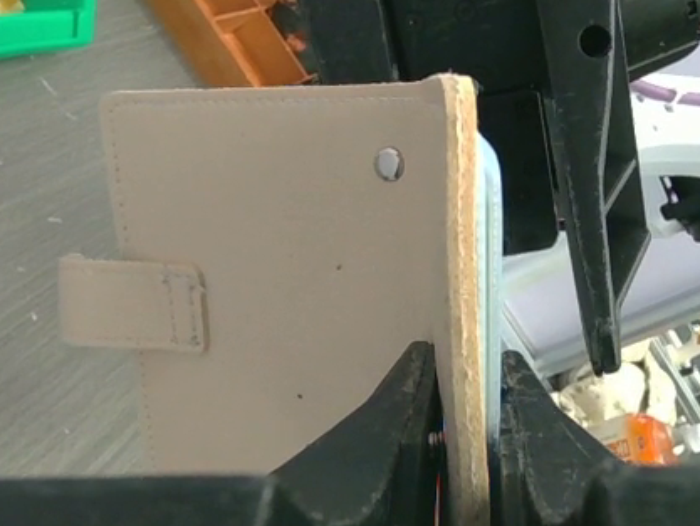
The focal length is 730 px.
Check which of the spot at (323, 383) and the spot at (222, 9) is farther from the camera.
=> spot at (222, 9)
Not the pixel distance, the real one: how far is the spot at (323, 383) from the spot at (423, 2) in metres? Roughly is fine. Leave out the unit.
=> 0.11
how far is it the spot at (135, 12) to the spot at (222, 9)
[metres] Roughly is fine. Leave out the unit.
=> 0.10
